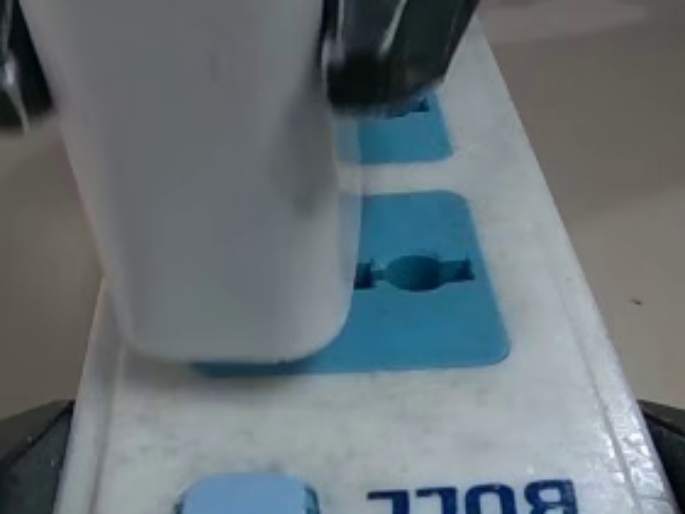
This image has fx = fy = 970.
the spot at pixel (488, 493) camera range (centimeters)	8.4
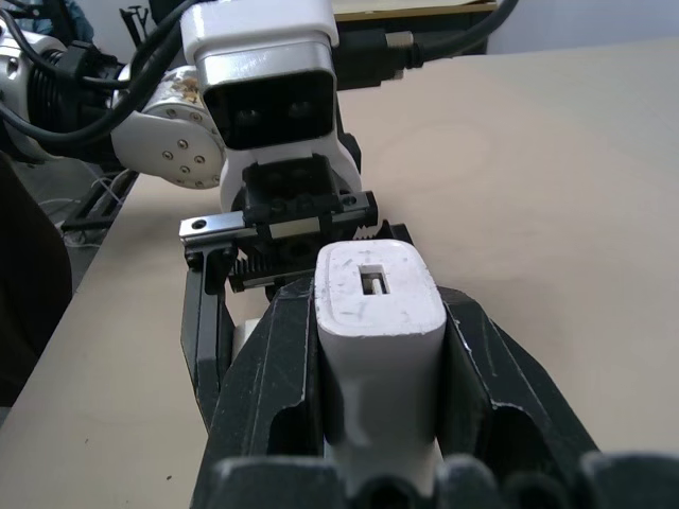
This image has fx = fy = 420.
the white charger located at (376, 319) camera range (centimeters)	6.8
